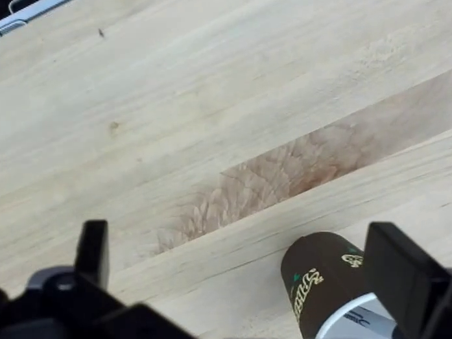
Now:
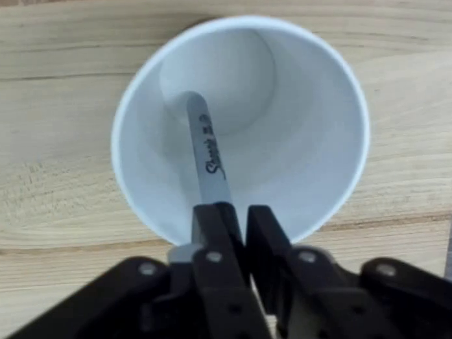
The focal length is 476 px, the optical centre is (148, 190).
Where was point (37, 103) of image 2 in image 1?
[244, 279]
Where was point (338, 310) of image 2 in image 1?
on the gripper
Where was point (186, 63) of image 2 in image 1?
[340, 225]
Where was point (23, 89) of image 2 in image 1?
[233, 274]
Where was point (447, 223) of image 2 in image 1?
out of view
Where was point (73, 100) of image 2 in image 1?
[268, 270]
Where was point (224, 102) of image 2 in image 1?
hidden
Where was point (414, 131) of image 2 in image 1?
out of view
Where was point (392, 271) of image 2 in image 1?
on the gripper
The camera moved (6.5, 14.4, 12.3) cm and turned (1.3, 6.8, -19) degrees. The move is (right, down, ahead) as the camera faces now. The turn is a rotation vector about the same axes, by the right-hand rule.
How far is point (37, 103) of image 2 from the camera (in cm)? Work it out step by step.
Same point in image 1: (244, 279)
Lens distortion: small
Without the rotation = (244, 279) rotated by (-1.3, -6.8, 19) degrees = (152, 306)
Disparity in y = 306 - 103 = 203 px
Pixels from centre = 306 - 190 = 116 px
Depth = (focal length * move down - pixels from centre * move ahead) / disparity = (476 * 14.4 - 116 * 12.3) / 203 = (6854.4 - 1426.8) / 203 = 5427.6 / 203 = 26.7 cm
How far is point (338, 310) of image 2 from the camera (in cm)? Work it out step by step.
Same point in image 1: it moves with the camera, so can't triangulate
Depth by eye: about 9.7 cm
